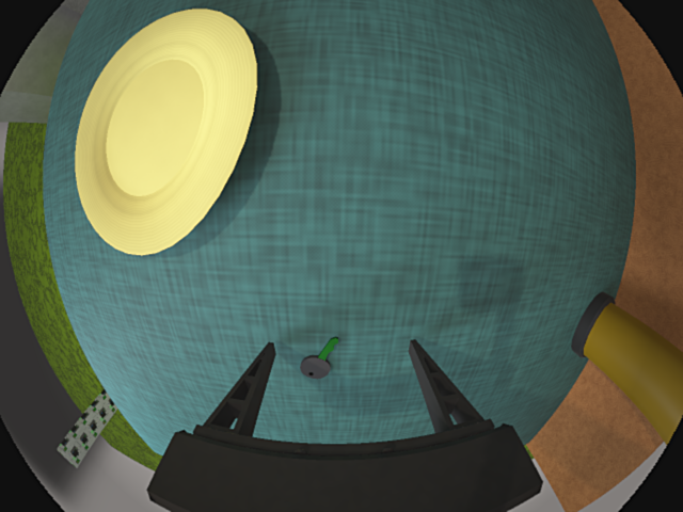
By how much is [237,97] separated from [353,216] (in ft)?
0.307

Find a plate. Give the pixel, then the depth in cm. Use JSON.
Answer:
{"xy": [164, 129], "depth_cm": 10.4}

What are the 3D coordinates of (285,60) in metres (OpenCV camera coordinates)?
(-0.033, -0.115, 0.101)

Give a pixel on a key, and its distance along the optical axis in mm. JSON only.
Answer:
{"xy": [318, 362], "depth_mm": 154}

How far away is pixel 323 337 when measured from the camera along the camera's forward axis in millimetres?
152

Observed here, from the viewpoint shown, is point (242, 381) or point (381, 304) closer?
point (242, 381)

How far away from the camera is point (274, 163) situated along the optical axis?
0.120 meters

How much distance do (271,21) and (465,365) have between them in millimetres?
298

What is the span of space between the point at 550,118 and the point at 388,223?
0.168m

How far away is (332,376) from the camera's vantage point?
0.163 m

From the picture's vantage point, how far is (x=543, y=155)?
119mm

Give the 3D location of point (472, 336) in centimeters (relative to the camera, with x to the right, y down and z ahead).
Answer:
(10.4, 6.4, 15.9)

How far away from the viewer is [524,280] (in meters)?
0.147

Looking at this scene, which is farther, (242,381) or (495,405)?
(495,405)

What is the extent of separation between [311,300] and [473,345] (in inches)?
5.35

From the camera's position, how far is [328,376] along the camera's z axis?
163mm

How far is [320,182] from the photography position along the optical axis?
4.89 inches

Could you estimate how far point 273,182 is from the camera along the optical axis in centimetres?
12.3

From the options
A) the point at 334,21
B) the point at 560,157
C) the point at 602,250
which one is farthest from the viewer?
the point at 602,250
